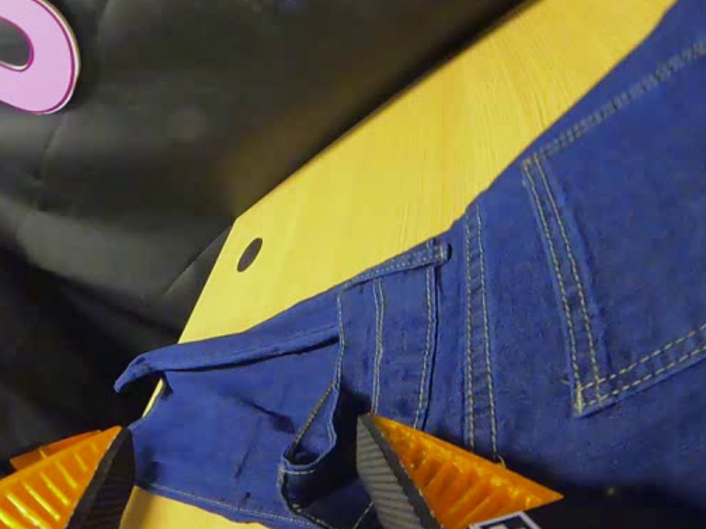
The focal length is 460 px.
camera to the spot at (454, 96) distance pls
37.4 centimeters
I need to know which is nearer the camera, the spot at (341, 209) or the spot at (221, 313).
the spot at (341, 209)
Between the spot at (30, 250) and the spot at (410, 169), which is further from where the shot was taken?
the spot at (30, 250)
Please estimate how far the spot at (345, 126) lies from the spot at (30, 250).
64.3 centimeters
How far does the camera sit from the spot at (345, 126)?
50.0 centimeters
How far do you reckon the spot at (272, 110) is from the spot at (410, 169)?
20.0 centimeters
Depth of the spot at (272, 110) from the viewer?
47.6 centimeters
